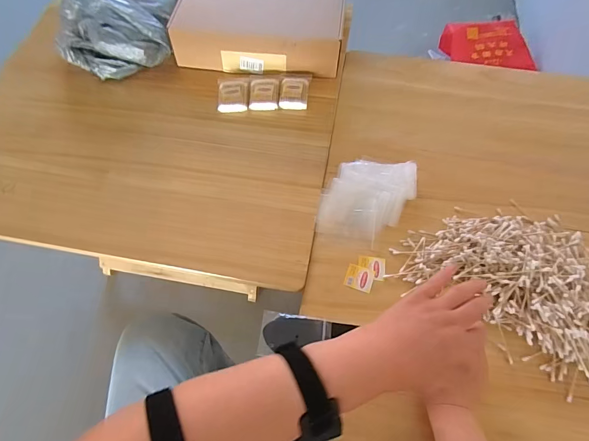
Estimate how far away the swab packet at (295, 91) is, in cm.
72.0
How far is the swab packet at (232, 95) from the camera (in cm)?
72.0
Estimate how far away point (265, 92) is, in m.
0.715
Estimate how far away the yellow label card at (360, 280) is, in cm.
55.2
